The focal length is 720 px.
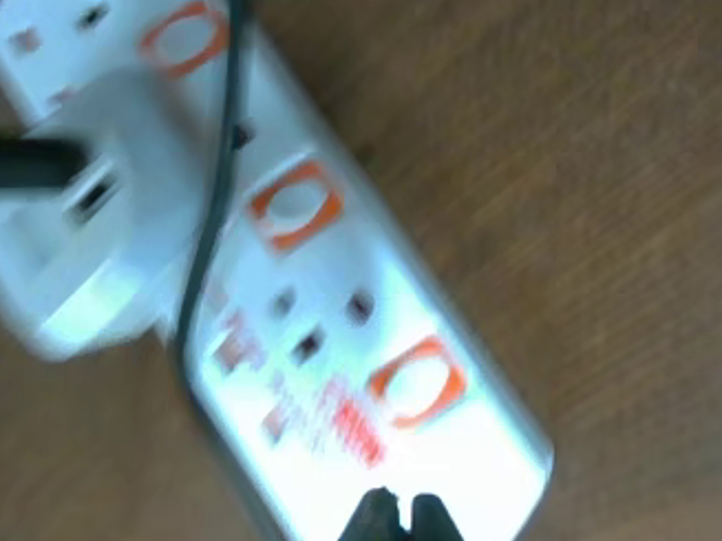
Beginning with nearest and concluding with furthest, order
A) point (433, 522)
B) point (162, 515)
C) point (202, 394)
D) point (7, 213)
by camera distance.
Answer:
1. point (433, 522)
2. point (7, 213)
3. point (202, 394)
4. point (162, 515)

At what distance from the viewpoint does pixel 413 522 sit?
8.1cm

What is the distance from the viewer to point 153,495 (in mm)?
241

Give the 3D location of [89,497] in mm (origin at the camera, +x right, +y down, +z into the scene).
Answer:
(-92, 78, 252)

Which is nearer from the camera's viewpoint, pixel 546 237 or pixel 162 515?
pixel 546 237

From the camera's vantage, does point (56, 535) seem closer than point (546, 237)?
No

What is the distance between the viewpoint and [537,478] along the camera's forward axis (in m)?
0.17

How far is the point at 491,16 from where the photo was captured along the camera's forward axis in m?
0.19

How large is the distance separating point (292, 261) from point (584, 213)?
76mm

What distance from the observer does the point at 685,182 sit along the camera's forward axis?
172 mm

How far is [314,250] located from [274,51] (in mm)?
65

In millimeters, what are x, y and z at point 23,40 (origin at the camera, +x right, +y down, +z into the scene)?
(-98, -67, 214)

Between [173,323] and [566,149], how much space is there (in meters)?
0.11

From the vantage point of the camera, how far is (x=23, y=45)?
0.702 feet

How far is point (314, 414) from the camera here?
0.19 meters

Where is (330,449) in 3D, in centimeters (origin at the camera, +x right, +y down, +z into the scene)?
(-0.8, 4.6, 18.7)

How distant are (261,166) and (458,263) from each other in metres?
0.06

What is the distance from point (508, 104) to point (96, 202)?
0.10 m

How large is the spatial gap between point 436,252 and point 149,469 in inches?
4.82

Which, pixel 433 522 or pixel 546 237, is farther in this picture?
pixel 546 237

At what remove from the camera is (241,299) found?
0.19 m

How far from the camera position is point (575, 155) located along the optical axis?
0.18 metres

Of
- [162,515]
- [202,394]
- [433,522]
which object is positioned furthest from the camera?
[162,515]
